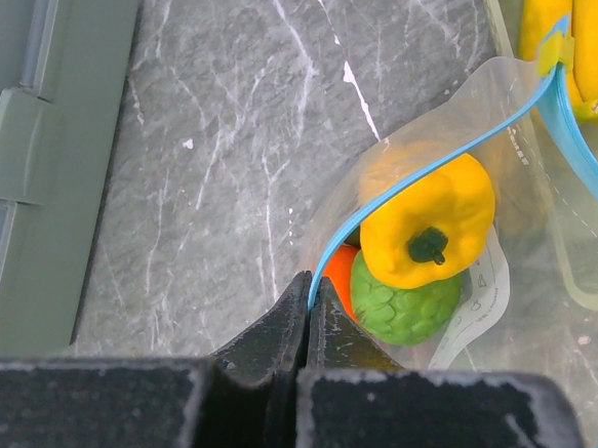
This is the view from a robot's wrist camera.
Looking through the camera, pixel x=317, y=27 is about 42.5 cm away.
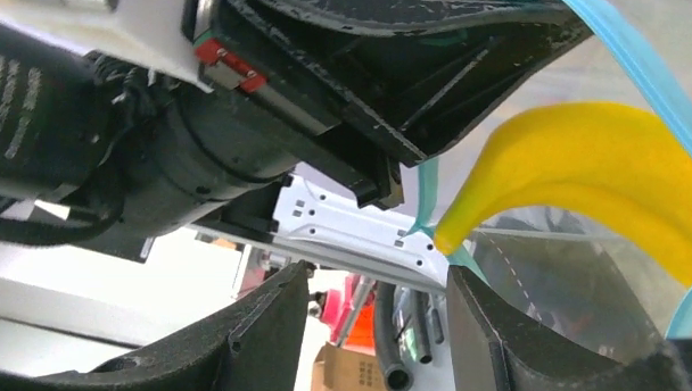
Looking through the camera, pixel x=204, y=379 is about 7.0 cm away.
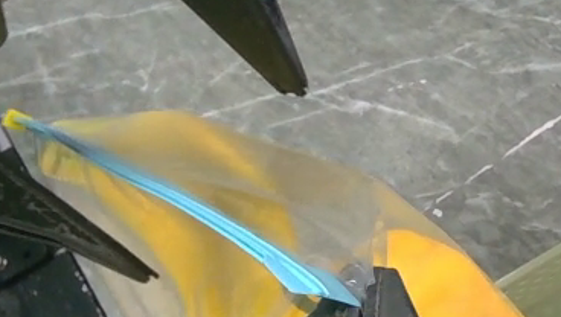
Looking through the camera, pixel x=142, y=43 is about 65.1 cm away.
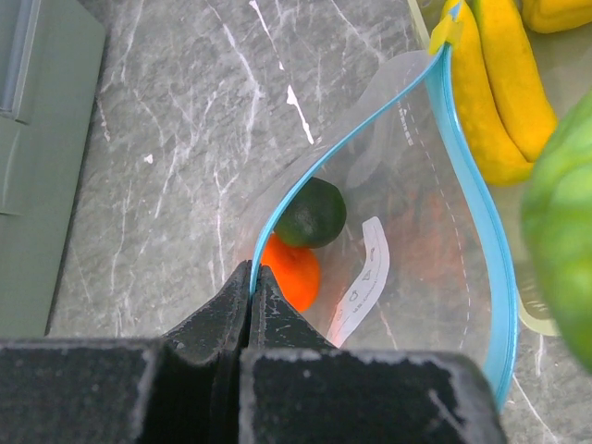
Looking through the camera, the dark green avocado @ x=314, y=213 is about 29.3 cm away.
